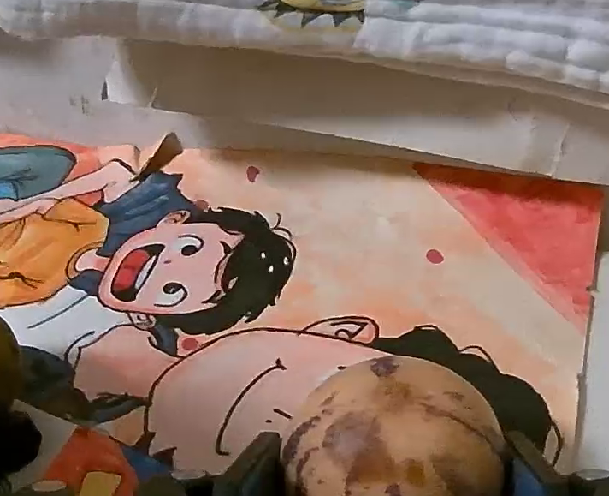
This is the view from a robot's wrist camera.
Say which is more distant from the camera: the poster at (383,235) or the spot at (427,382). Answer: poster at (383,235)
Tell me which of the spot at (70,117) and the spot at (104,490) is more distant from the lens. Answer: spot at (70,117)
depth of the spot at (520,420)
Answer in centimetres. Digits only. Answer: 17.1
